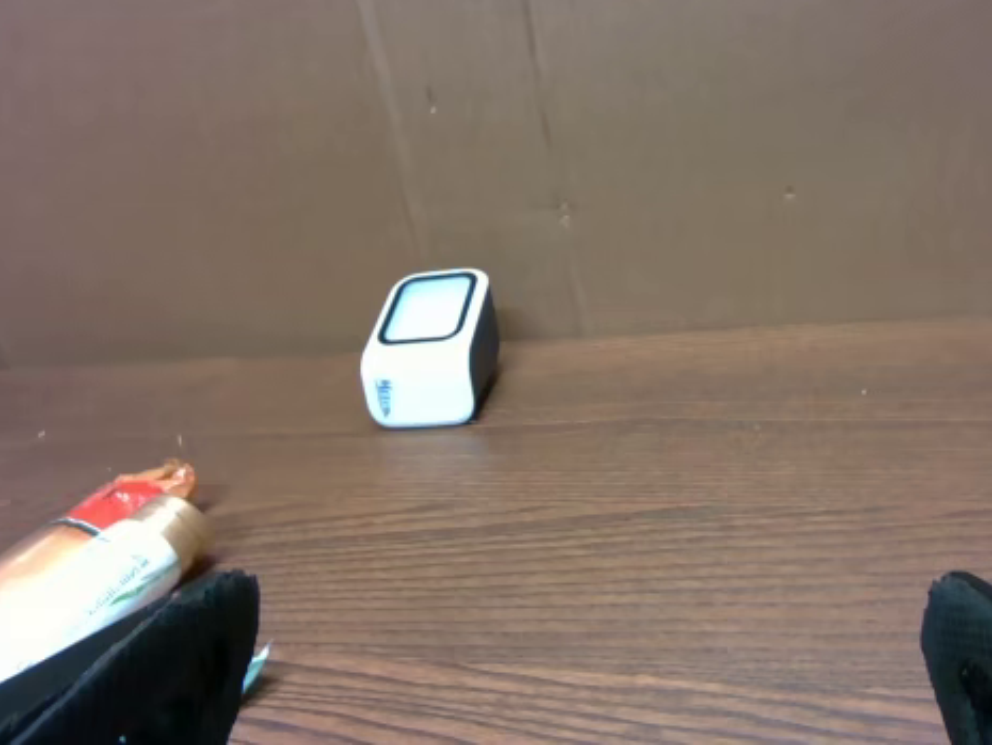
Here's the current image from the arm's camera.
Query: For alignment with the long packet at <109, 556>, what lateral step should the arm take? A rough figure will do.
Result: 0.26 meters to the left
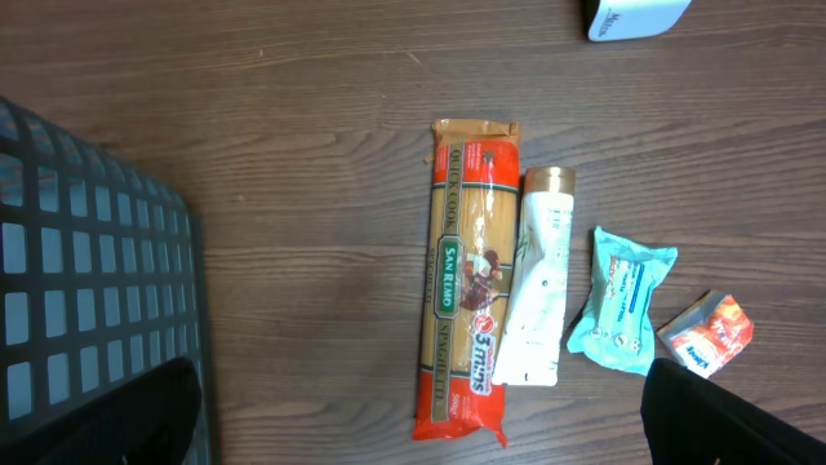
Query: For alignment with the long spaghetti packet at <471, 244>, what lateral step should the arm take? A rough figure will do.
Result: 0.06 meters to the right
